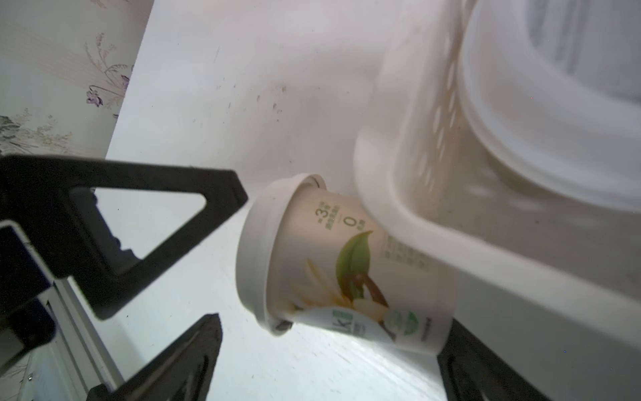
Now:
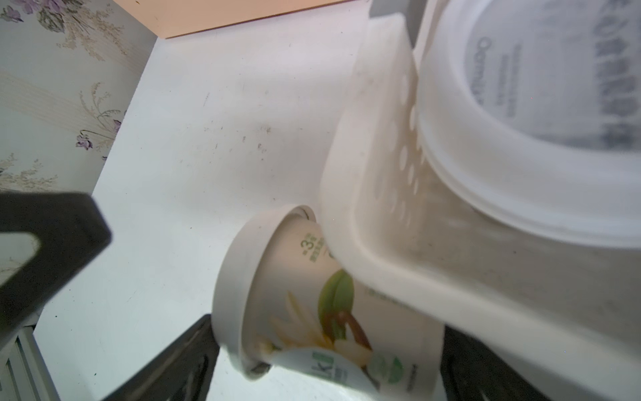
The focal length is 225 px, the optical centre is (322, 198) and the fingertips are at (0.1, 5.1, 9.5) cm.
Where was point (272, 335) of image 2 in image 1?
[294, 297]
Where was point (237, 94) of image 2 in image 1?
[250, 47]
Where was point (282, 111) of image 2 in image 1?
[298, 68]
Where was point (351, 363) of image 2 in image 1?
[369, 318]
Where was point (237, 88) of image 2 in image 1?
[251, 40]
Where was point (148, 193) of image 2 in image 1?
[163, 154]
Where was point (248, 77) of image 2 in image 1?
[262, 29]
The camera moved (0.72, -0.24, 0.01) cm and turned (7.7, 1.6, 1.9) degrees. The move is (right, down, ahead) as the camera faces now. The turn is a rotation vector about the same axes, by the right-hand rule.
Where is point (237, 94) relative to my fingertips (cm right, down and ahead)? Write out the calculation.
In image 1: (250, 47)
Lens distortion: small
With the camera's turn undone = (250, 47) rotated by (-7.7, -1.6, -1.9) degrees = (245, 89)
Shift in x = 245 - 237 = 8 px, too small to triangulate
Estimated depth ≈ 22.2 cm
Right of the camera ≈ -8.4 cm
Down from the camera ≈ -9.7 cm
Offset = (right, down, depth) - fingertips = (-8.4, -9.7, 22.2) - (0.1, 5.1, 9.5) = (-8.5, -14.8, 12.7) cm
Would the fingertips close on that exact spot? no
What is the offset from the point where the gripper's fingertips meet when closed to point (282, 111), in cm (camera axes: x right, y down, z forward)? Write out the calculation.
In image 1: (298, 68)
Lens distortion: small
With the camera's turn undone = (298, 68) rotated by (-7.7, -1.6, -1.9) degrees = (290, 106)
Shift in x = 290 - 282 = 8 px, too small to triangulate
Estimated depth ≈ 18.9 cm
Right of the camera ≈ -3.4 cm
Down from the camera ≈ -6.9 cm
Offset = (right, down, depth) - fingertips = (-3.4, -6.9, 18.9) - (0.1, 5.1, 9.5) = (-3.5, -12.0, 9.4) cm
Would the fingertips close on that exact spot? no
